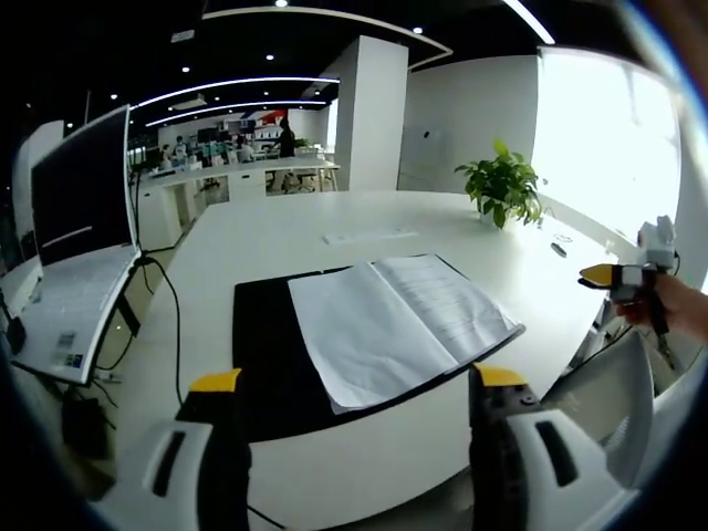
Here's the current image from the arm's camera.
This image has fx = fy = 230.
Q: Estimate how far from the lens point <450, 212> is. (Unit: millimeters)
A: Looks like 996 mm.
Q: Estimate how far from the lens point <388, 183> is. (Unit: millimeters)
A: Looks like 3110 mm.
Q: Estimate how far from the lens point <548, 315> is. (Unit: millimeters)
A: Looks like 382 mm.
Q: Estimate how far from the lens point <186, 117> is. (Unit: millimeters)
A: Looks like 4067 mm.
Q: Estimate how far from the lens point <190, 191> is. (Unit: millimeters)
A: Looks like 2553 mm.
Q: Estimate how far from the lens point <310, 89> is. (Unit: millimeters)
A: Looks like 5070 mm.
